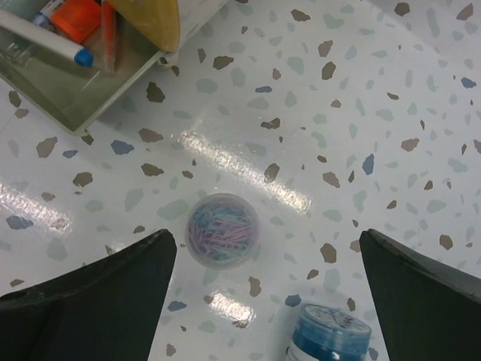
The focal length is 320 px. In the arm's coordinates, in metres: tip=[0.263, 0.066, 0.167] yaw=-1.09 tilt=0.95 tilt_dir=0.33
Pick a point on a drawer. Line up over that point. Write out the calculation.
Drawer: at (71, 93)
Where the gripper would land: (238, 224)
Error right in the image ≈ -0.130 m
Error up in the image ≈ 0.103 m
Image right, in the arm's axes = (cos(yaw), sin(yaw)) = (cos(-1.09), sin(-1.09)) = (0.462, -0.887)
Image up, in the arm's axes = (-sin(yaw), cos(yaw)) = (0.887, 0.462)
Move = error right * image right + error up * image up = -0.130 * (0.462, -0.887) + 0.103 * (0.887, 0.462) = (0.031, 0.163) m
Goal = tip + move = (0.263, 0.066) + (0.031, 0.163) = (0.294, 0.229) m
Length of the move = sqrt(0.031^2 + 0.163^2) = 0.166 m
Lined up already (within 0.02 m)? 0.166 >= 0.02, so no
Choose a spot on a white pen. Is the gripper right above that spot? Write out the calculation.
White pen: at (62, 46)
Where the gripper would land: (238, 224)
Error right in the image ≈ -0.130 m
Error up in the image ≈ 0.131 m
Image right, in the arm's axes = (cos(yaw), sin(yaw)) = (cos(-1.09), sin(-1.09)) = (0.462, -0.887)
Image up, in the arm's axes = (-sin(yaw), cos(yaw)) = (0.887, 0.462)
Move = error right * image right + error up * image up = -0.130 * (0.462, -0.887) + 0.131 * (0.887, 0.462) = (0.056, 0.176) m
Goal = tip + move = (0.263, 0.066) + (0.056, 0.176) = (0.319, 0.242) m
Length of the move = sqrt(0.056^2 + 0.176^2) = 0.185 m
Lined up (within 0.02 m)? 0.185 >= 0.02, so no
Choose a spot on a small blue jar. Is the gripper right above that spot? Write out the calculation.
Small blue jar: at (327, 349)
Where the gripper would land: (238, 224)
Error right in the image ≈ 0.069 m
Error up in the image ≈ -0.100 m
Image right, in the arm's axes = (cos(yaw), sin(yaw)) = (cos(-1.09), sin(-1.09)) = (0.462, -0.887)
Image up, in the arm's axes = (-sin(yaw), cos(yaw)) = (0.887, 0.462)
Move = error right * image right + error up * image up = 0.069 * (0.462, -0.887) + (-0.100) * (0.887, 0.462) = (-0.057, -0.107) m
Goal = tip + move = (0.263, 0.066) + (-0.057, -0.107) = (0.206, -0.041) m
Length of the move = sqrt((-0.057)^2 + (-0.107)^2) = 0.121 m
Lined up (within 0.02 m)? 0.121 >= 0.02, so no
